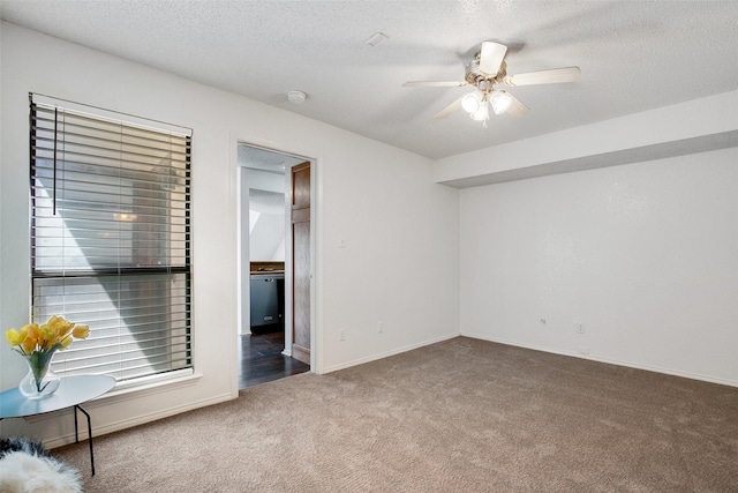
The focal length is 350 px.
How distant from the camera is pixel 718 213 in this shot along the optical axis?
3344mm

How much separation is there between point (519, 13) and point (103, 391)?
3108 millimetres

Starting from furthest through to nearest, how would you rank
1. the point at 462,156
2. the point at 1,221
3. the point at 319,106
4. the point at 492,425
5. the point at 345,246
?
1. the point at 462,156
2. the point at 345,246
3. the point at 319,106
4. the point at 492,425
5. the point at 1,221

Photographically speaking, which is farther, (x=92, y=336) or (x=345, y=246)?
(x=345, y=246)

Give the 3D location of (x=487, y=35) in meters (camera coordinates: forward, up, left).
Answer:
(2.10, 1.26, -0.71)

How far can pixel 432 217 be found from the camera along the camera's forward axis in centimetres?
487

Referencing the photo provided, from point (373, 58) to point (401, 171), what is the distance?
83.0 inches

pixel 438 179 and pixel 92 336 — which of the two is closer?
pixel 92 336

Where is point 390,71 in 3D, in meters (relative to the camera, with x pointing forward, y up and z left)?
(2.54, 1.27, -0.15)

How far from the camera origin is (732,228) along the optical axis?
329 centimetres

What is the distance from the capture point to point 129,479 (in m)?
1.89

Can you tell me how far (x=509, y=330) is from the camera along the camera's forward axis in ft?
15.7

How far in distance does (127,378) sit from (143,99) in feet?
6.46

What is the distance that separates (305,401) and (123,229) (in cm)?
189

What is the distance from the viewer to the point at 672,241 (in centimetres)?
358

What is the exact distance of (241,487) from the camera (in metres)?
1.83

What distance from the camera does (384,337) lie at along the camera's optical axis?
13.7ft

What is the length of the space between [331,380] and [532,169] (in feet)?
10.6

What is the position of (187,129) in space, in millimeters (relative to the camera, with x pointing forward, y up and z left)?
(2707, 899, 1401)

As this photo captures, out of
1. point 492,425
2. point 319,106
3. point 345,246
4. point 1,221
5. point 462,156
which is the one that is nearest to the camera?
point 1,221

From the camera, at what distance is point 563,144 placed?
371 cm

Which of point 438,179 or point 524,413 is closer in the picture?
point 524,413

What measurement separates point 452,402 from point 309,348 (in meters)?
1.74
